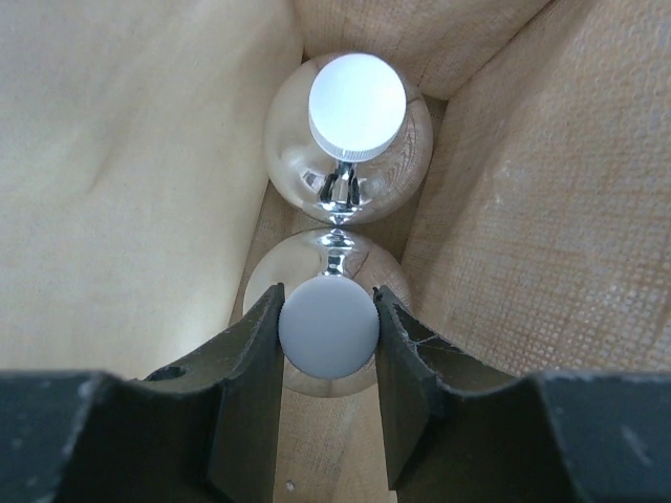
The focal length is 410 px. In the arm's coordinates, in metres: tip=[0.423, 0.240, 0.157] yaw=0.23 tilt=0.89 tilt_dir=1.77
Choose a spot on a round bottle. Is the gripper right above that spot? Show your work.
Round bottle: pixel (348, 135)
Where the gripper would land: (330, 299)
Gap right in the image: about 0.005 m
Gap up in the image: about 0.051 m
Image right, in the arm's axes = (cos(yaw), sin(yaw)) = (cos(0.23), sin(0.23)) = (0.974, 0.228)
Image up, in the arm's axes = (-sin(yaw), cos(yaw)) = (-0.228, 0.974)
Move = gap right * image right + gap up * image up = 0.005 * (0.974, 0.228) + 0.051 * (-0.228, 0.974) = (-0.007, 0.051) m
Target = tip + move = (0.423, 0.240) + (-0.007, 0.051) = (0.416, 0.291) m
Length of the move = sqrt((-0.007)^2 + 0.051^2) = 0.051 m
Lined up (within 0.02 m)? 0.051 >= 0.02, so no
